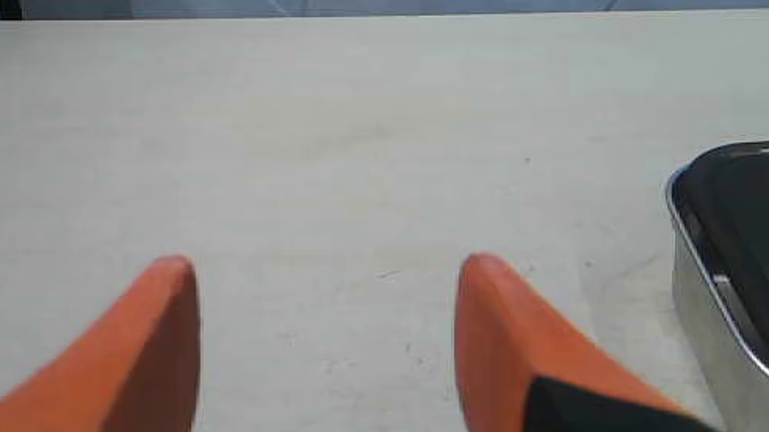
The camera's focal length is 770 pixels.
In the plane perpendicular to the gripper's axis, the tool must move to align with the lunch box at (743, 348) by 142 millimeters to the right and 96 millimeters down.
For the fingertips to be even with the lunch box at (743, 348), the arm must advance 118 millimeters.
